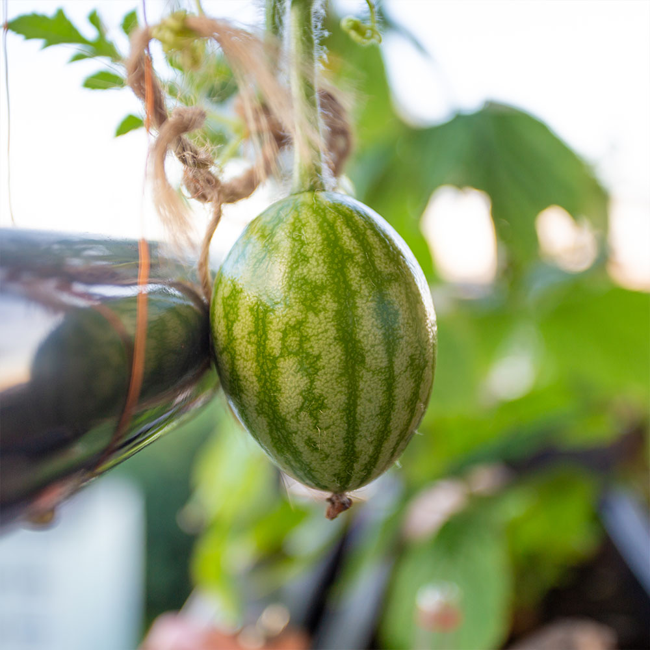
I'm about to grab the small watermelon at column 325, row 340. How wide is it, in millimetres? A rough figure will do. Answer: 40 millimeters
So how long's the small watermelon at column 325, row 340, in millimetres? A rough figure will do. Answer: 58 millimeters
